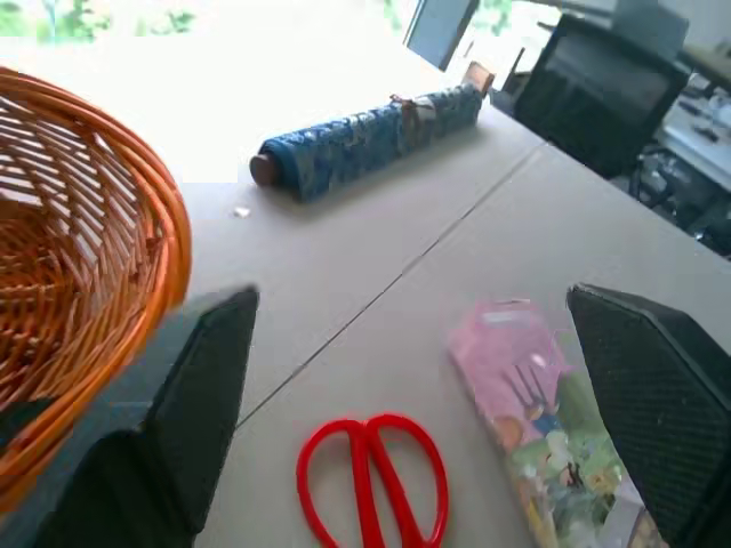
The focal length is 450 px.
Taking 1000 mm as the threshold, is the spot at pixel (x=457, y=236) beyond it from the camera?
nope

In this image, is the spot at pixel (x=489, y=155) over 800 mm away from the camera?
nope

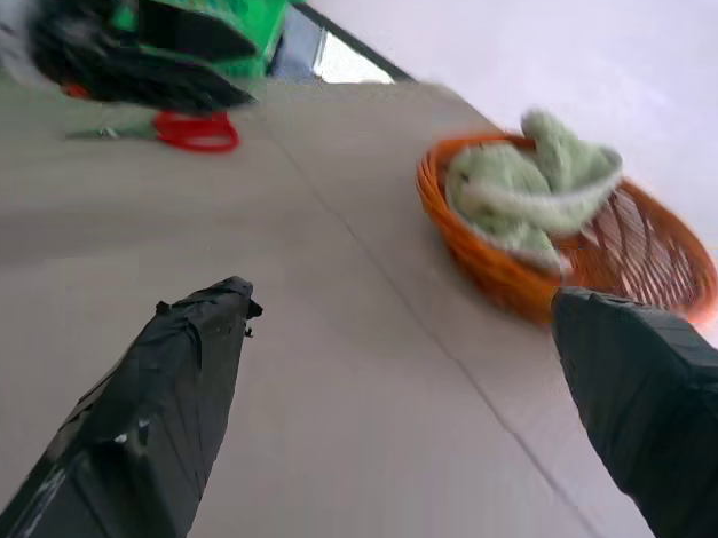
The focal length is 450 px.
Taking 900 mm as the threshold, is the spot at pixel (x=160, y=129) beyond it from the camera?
nope

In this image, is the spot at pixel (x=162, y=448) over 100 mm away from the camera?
nope

